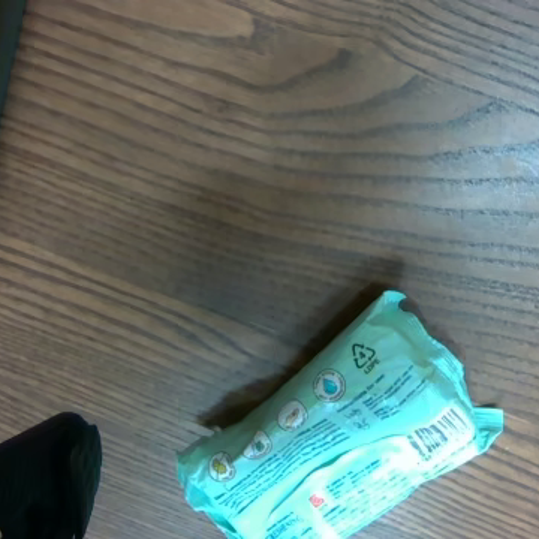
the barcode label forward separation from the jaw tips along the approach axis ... 7.7 cm
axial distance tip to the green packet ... 7.6 cm
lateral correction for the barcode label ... right
